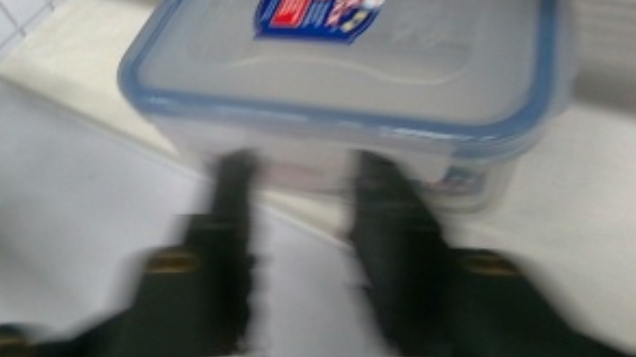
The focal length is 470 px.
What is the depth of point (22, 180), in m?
0.227
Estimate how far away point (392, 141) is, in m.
0.095
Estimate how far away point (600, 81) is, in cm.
16.4
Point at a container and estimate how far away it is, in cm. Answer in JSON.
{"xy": [338, 40], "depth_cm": 13.4}
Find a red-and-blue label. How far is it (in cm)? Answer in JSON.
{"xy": [323, 1], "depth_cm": 14.4}
